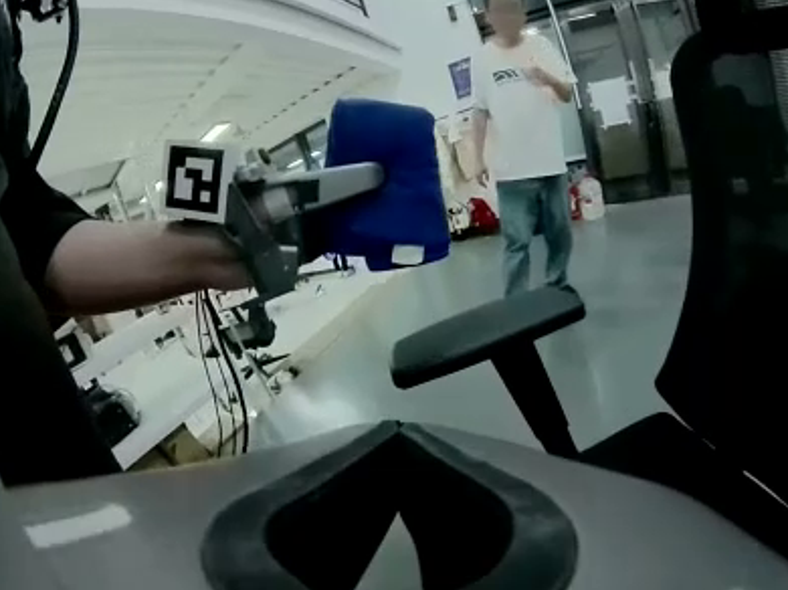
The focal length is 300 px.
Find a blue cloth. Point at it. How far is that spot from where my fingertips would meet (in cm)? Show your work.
Where the fingertips would meet: pixel (387, 417), depth ≈ 10.7 cm
Blue cloth: pixel (390, 136), depth ≈ 25.8 cm
Forward = object depth - fingertip depth = 25.8 - 10.7 = 15.1 cm
Right of the fingertips ≈ -0.7 cm
Down from the fingertips ≈ -17.7 cm
Straight-line distance = √(forward² + right² + down²) = √(15.1² + (-0.7)² + (-17.7)²) = 23.3 cm
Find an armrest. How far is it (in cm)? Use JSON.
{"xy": [475, 336], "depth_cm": 33.6}
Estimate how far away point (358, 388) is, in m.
1.630
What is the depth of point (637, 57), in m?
2.515
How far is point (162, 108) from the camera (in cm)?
243.3
